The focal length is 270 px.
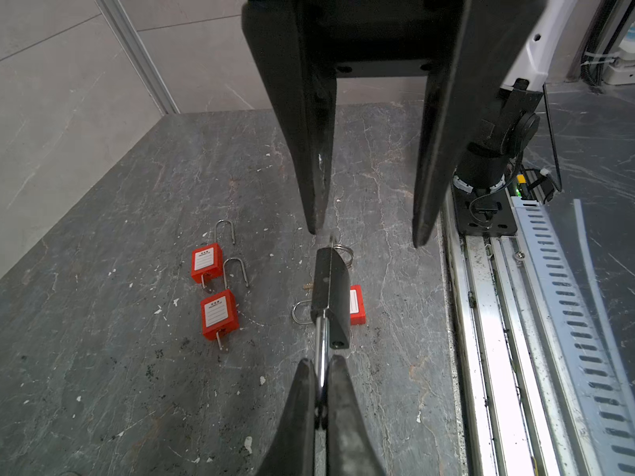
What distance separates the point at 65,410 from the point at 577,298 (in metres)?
0.582

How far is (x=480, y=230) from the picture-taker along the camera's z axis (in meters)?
0.351

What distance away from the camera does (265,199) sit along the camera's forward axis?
474mm

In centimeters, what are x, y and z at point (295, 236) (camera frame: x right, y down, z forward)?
(-3.4, -0.4, 41.2)

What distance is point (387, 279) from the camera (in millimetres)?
343

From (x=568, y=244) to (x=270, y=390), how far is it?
390 mm

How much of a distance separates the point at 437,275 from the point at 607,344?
0.530 ft

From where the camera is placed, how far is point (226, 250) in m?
0.419

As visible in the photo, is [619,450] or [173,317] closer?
[619,450]

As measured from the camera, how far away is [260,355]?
31.5 centimetres

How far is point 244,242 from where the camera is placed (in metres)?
0.421

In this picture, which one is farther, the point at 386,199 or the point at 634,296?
the point at 386,199

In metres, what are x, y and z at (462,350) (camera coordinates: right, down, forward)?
(0.154, 0.110, 0.284)

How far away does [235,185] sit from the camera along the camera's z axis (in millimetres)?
513

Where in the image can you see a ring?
(345,252)

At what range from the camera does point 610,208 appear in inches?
13.58

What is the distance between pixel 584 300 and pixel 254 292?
383 mm

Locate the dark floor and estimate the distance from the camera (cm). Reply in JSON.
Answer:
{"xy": [220, 315], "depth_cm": 33.0}

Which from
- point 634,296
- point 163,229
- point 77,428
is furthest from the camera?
point 163,229

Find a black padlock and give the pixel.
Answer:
[329,296]
